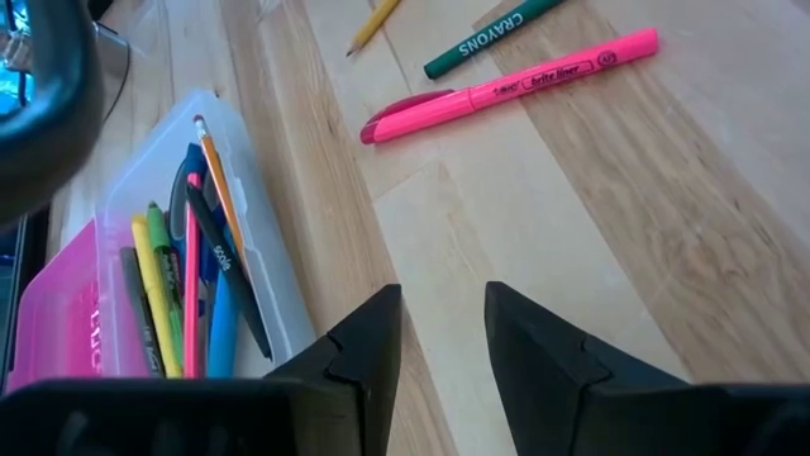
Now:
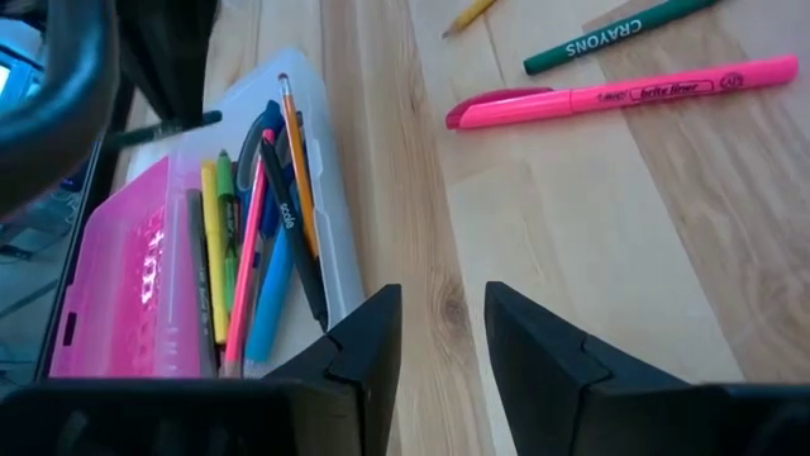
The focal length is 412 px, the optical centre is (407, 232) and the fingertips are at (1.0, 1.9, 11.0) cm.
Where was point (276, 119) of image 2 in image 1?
[200, 162]
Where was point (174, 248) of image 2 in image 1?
[113, 312]
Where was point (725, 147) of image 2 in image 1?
[614, 120]
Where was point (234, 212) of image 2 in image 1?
[172, 262]
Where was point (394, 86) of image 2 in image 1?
[309, 111]
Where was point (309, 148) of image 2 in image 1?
[231, 188]
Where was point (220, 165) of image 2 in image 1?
[151, 217]
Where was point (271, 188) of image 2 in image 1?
[204, 232]
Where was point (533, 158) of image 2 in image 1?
[448, 159]
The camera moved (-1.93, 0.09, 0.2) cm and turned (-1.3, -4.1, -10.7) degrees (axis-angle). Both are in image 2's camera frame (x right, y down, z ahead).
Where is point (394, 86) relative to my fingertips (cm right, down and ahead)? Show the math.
Match in image 1: (309, 111)
Lens distortion: small
Without the rotation = (309, 111) rotated by (1.3, 4.1, 10.7) degrees = (364, 89)
Parallax in x = 364 - 394 = -30 px
Pixels from centre = 364 - 407 = -43 px
Depth = (focal length * move right - pixels from centre * move ahead) / parallax = (412 * (-1.93) - (-43) * 0.2) / (-30) = (-795.16 - (-8.6)) / (-30) = -786.56 / (-30) = 26.2 cm
Right of the camera = (x - centre x) * depth / focal length = (394 - 407) * 26.2 / 412 = -0.8 cm
Down from the camera = (y - centre y) * depth / focal length = (86 - 232) * 26.2 / 412 = -9.3 cm
From the fingertips = (right, down, depth) - fingertips = (-0.8, -9.3, 26.2) - (1.0, 1.9, 11.0) = (-1.8, -11.2, 15.2) cm
Would closing now pinch that exact spot? no
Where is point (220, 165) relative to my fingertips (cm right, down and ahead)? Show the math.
Match in image 1: (151, 217)
Lens distortion: small, but the parallax is too slight for a reliable depth
Depth by eye ~ 29.8 cm
Right of the camera = (x - centre x) * depth / focal length = (220 - 407) * 29.8 / 412 = -13.5 cm
Down from the camera = (y - centre y) * depth / focal length = (165 - 232) * 29.8 / 412 = -4.8 cm
From the fingertips = (right, down, depth) - fingertips = (-13.5, -4.8, 29.8) - (1.0, 1.9, 11.0) = (-14.5, -6.7, 18.8) cm
Would closing now pinch that exact spot? no
